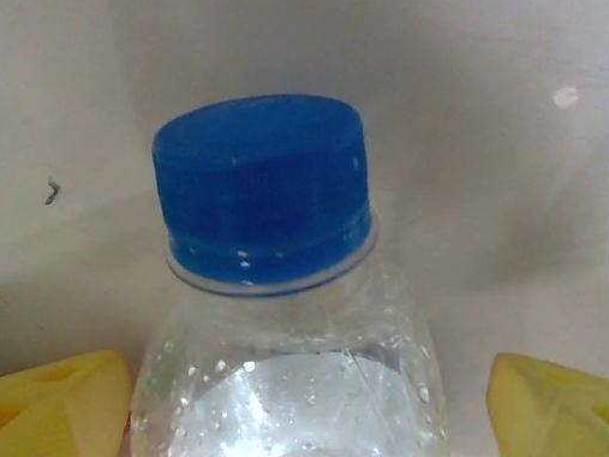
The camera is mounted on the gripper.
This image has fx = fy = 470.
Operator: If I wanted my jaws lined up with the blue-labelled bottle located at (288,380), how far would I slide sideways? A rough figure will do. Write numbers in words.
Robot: Left: four millimetres
